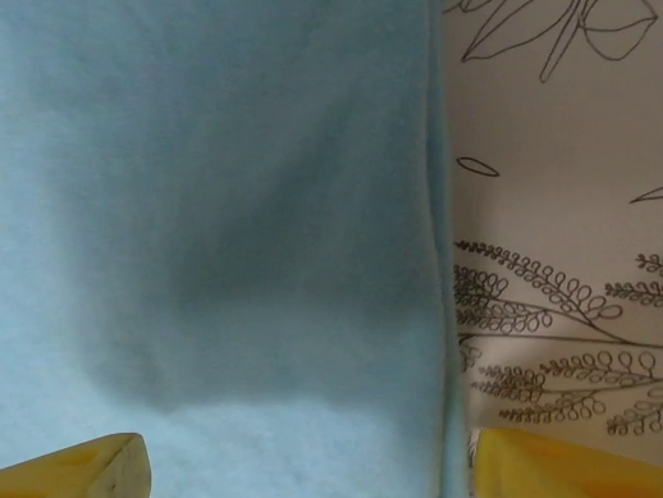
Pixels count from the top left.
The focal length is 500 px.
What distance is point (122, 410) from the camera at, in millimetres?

roughly 112 millimeters

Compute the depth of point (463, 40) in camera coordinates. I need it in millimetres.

roughly 82 millimeters

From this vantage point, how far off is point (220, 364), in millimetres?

roughly 105 millimeters

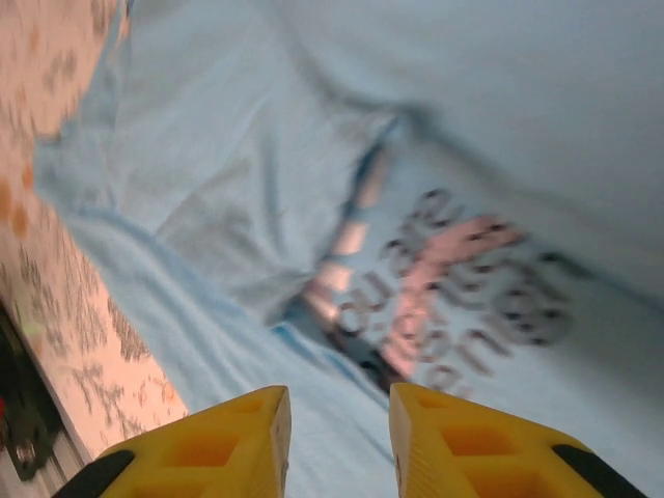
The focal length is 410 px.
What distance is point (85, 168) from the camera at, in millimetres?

roughly 272 millimeters

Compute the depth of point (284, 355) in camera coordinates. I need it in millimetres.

roughly 180 millimeters

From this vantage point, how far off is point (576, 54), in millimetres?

roughly 119 millimeters

